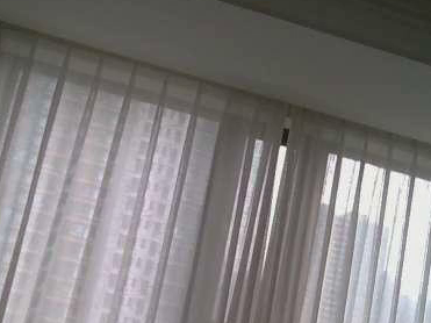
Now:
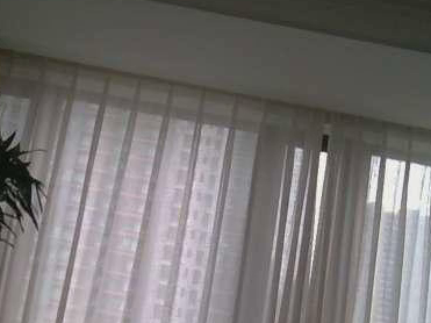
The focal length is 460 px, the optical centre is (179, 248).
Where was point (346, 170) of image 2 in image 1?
[304, 165]
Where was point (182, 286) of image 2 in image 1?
[134, 276]
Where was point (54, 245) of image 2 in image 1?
[2, 227]
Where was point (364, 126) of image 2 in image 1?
[323, 123]
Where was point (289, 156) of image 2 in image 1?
[249, 147]
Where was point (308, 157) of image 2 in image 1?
[268, 150]
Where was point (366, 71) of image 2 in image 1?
[330, 66]
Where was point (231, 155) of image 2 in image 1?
[192, 141]
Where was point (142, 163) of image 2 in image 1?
[99, 146]
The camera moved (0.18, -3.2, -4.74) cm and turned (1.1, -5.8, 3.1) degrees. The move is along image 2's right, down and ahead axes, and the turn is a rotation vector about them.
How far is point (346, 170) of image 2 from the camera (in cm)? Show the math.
In image 1: (304, 165)
Lens distortion: small
Corrected for the turn = (304, 165) rotated by (-1.1, 5.8, -3.1) degrees = (350, 163)
Shift in y = 163 - 170 = -7 px, too small to triangulate
Depth ≈ 272.1 cm
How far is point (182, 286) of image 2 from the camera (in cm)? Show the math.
In image 1: (134, 276)
Lens distortion: small
Corrected for the turn = (134, 276) rotated by (-1.1, 5.8, -3.1) degrees = (182, 286)
Shift in x = 182 - 182 = 0 px, too small to triangulate
Depth ≈ 253.7 cm
